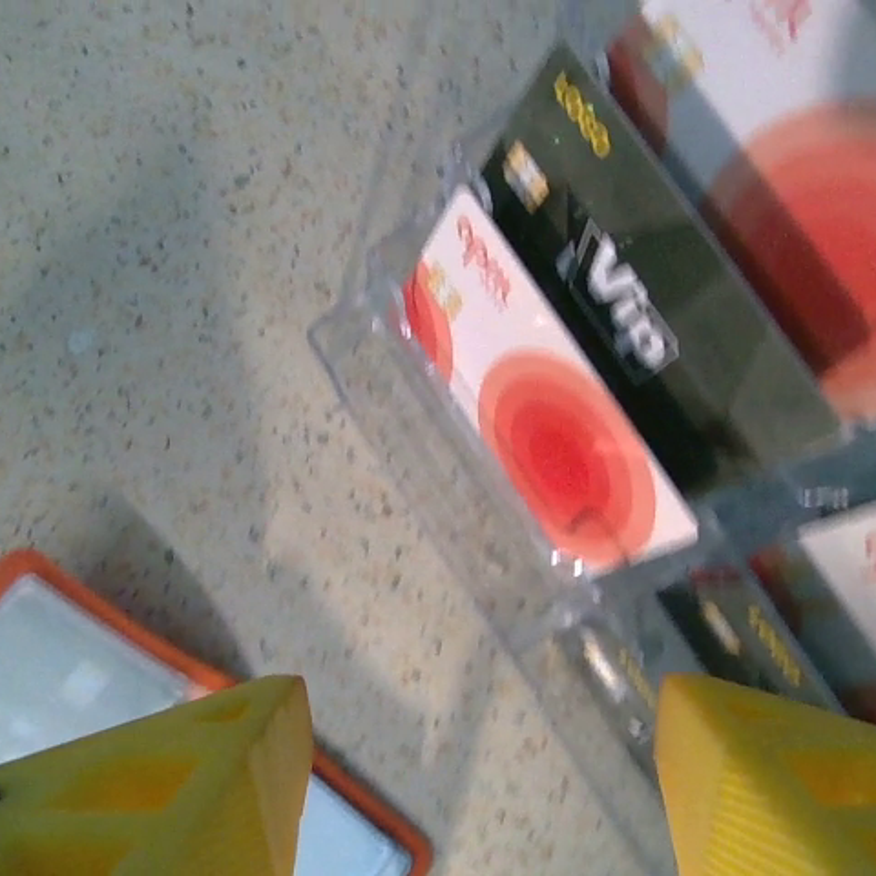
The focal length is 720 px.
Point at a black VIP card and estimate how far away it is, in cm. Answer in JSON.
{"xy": [714, 387], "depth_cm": 13.2}
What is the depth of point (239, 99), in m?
0.225
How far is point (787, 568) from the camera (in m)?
0.136
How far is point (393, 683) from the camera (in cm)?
20.8
